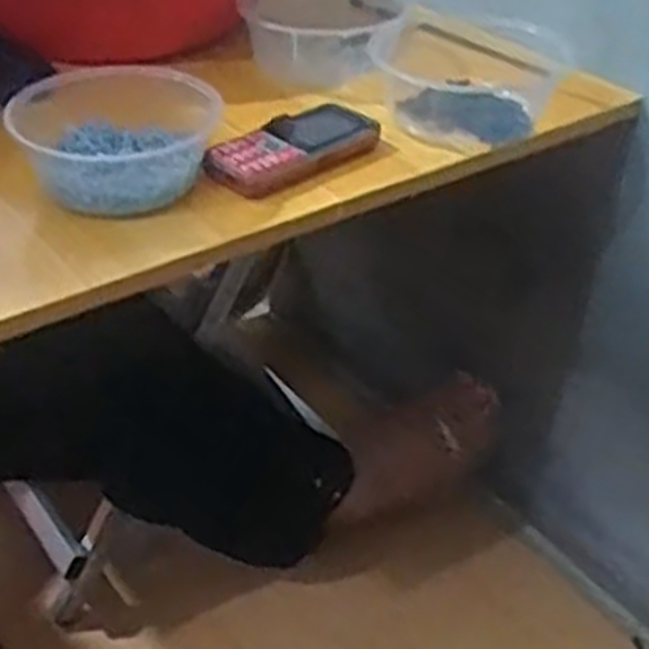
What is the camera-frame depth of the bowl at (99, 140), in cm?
71.8
